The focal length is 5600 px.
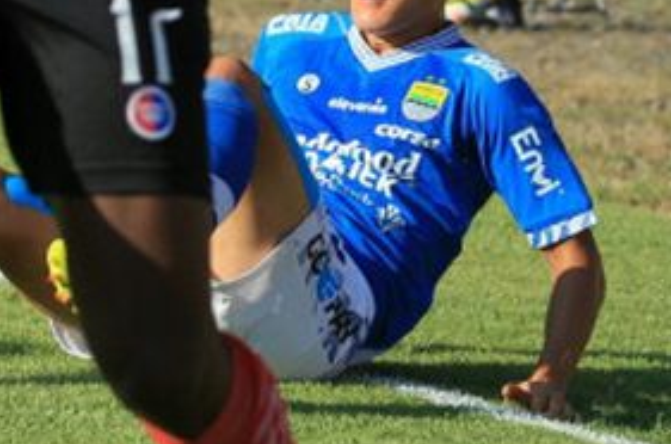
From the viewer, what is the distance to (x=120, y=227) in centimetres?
669

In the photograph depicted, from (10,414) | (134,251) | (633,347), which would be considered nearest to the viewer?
(134,251)

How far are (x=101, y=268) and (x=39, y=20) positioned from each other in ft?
1.03

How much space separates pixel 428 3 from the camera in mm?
13777

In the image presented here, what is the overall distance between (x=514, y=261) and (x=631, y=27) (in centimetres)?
1626

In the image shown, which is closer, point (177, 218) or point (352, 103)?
point (177, 218)

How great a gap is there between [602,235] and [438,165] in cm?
549

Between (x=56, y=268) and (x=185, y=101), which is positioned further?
(x=56, y=268)

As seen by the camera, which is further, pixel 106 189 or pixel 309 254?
pixel 309 254

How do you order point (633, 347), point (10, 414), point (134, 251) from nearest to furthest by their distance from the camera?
point (134, 251) < point (10, 414) < point (633, 347)

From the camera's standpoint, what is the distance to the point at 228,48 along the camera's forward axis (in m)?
29.4

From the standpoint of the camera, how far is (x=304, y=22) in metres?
14.1

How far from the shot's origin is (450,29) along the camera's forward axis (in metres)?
14.0

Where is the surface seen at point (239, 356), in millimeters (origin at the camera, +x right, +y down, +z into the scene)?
(-123, 174, 7212)

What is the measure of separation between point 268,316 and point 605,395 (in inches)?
54.6

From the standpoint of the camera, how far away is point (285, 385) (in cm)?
1320

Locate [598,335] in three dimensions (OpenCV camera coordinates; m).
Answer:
(0.73, 0.31, 15.50)

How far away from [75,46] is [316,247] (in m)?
6.06

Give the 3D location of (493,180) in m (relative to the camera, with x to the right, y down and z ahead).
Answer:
(0.38, -0.10, 13.60)

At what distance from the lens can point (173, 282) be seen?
22.1ft

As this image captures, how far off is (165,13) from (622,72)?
22780 millimetres

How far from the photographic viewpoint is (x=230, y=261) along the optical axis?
1266 centimetres

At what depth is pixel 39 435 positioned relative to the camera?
11.8 metres
